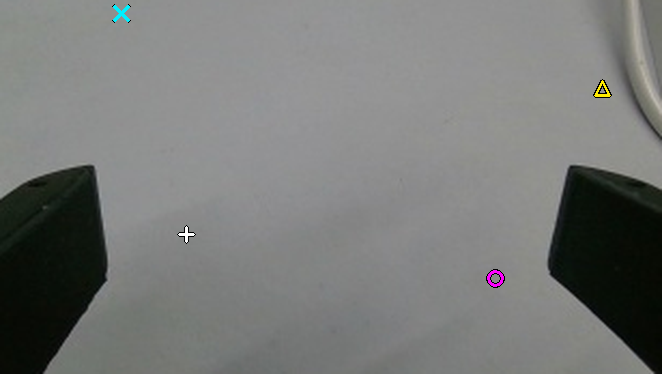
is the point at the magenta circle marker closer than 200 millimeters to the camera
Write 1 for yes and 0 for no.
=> 1
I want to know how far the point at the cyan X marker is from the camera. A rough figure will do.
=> 194 millimeters
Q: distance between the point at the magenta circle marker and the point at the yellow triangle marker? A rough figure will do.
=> 113 millimeters
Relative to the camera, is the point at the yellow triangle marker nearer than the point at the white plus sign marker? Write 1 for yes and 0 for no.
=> 0
